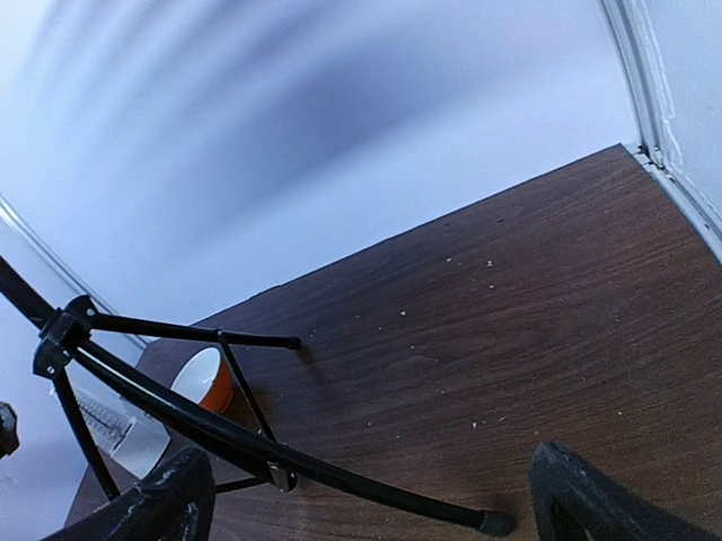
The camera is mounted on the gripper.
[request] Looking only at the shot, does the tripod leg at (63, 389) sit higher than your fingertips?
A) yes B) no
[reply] A)
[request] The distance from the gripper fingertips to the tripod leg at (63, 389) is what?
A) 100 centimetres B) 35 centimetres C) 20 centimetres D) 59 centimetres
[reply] C)
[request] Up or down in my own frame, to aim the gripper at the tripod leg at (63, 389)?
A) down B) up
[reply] A)
